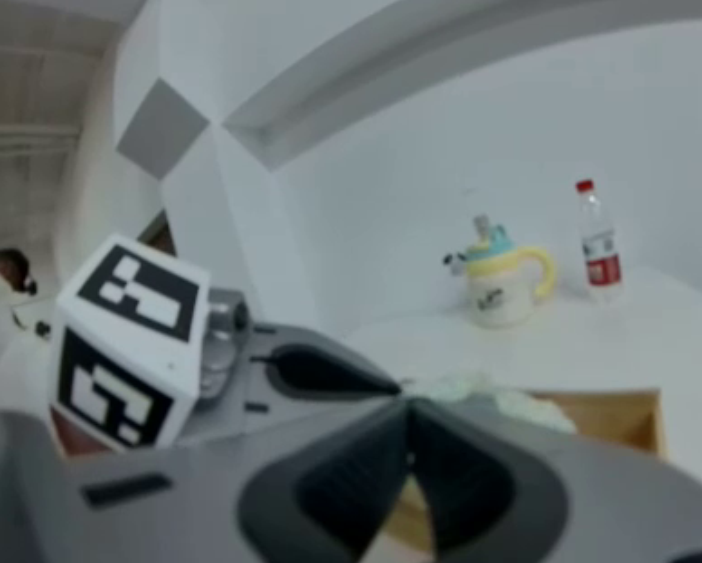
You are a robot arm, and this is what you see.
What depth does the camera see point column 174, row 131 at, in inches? 28.9
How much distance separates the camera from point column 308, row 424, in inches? 3.4
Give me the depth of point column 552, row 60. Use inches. 15.7
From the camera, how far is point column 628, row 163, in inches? 14.9
